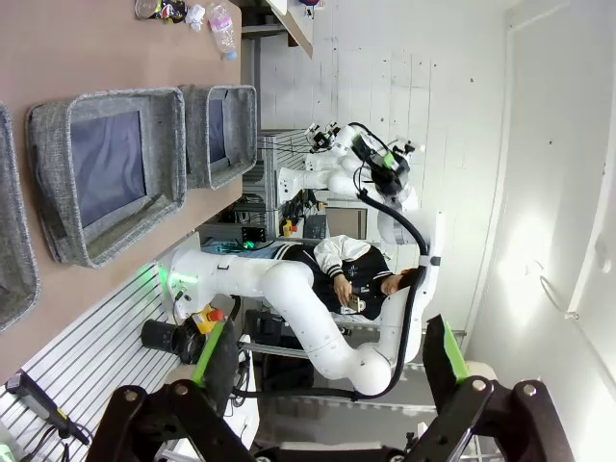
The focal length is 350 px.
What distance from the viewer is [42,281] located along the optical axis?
0.37m

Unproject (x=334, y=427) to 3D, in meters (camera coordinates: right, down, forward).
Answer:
(0.222, 1.753, 2.868)

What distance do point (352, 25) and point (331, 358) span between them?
3.11 metres

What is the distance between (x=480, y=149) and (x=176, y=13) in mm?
3171

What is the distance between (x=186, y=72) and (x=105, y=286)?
47.8 centimetres

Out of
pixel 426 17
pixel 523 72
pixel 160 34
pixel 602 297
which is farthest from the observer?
pixel 426 17

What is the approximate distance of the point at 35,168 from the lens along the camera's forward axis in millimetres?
323

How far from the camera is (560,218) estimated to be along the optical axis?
196.6cm

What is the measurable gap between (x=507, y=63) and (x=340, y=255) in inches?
100.95

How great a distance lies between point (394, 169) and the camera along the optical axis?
789 millimetres

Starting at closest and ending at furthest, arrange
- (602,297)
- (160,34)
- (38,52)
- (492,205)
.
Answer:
1. (38,52)
2. (160,34)
3. (602,297)
4. (492,205)

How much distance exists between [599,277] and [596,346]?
1.304ft

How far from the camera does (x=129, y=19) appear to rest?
46.0 centimetres

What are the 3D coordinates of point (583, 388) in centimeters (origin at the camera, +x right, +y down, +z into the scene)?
(161.3, 89.7, 145.6)

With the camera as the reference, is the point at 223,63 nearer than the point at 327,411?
Yes

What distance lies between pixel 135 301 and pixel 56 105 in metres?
0.60

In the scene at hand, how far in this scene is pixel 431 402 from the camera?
3023mm

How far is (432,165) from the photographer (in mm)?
3197

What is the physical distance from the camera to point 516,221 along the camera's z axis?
2.72 m

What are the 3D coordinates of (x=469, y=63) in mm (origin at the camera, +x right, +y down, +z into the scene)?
(1498, -1632, 2778)

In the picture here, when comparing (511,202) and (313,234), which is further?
(511,202)

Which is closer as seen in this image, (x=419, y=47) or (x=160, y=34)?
(x=160, y=34)

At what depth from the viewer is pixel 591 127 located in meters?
1.54
